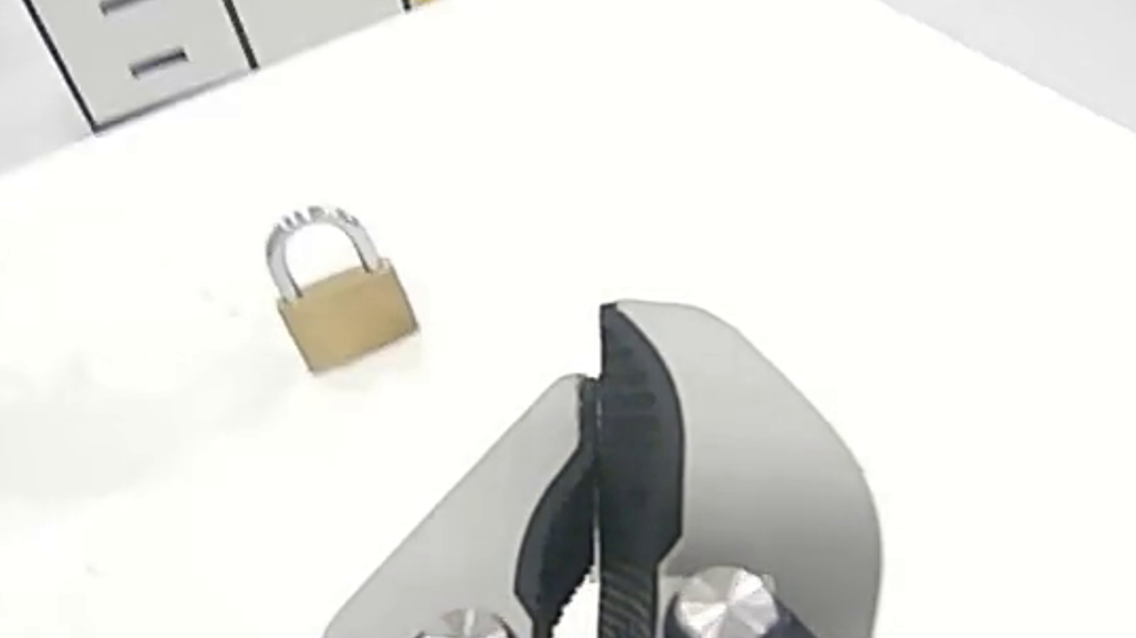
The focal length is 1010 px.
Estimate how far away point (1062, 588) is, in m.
0.25
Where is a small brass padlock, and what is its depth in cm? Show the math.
Location: (357, 308)
Edges: (281, 305), (384, 259)
Apparent size = √((384 - 281)² + (305 - 259)²) = 113 px
Physical size ≈ 4.2 cm
Depth = focal length × physical size / apparent size = 1010 × 4.2 / 113 = 37.5 cm
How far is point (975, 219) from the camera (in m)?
0.36
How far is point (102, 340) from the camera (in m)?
0.43
